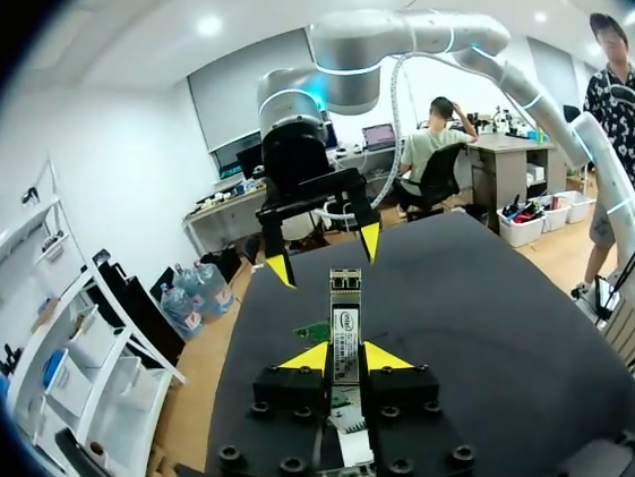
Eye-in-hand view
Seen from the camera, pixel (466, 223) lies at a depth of 0.58 m.
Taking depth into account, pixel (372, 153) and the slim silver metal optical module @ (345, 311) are 2.57 m apart.
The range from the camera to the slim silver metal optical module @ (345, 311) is 0.11 m.
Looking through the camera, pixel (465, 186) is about 2.58 m away.
